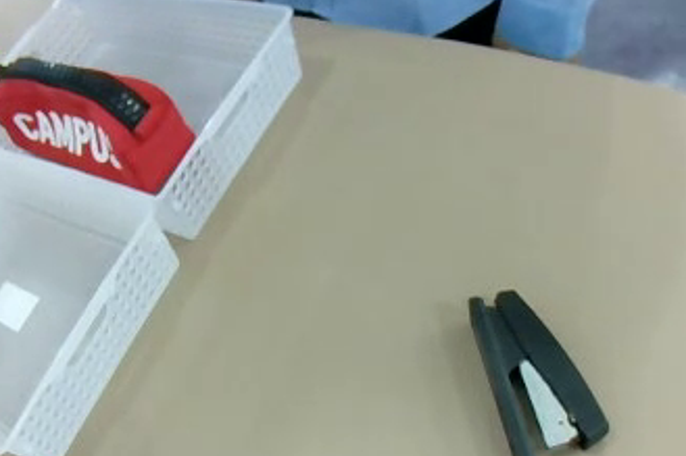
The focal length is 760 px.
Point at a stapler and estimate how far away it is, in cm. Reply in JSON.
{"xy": [524, 361], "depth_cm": 46.5}
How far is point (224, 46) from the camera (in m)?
0.68
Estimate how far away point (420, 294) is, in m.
0.54
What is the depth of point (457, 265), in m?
0.54
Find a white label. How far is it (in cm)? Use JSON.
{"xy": [11, 309], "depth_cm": 63.4}
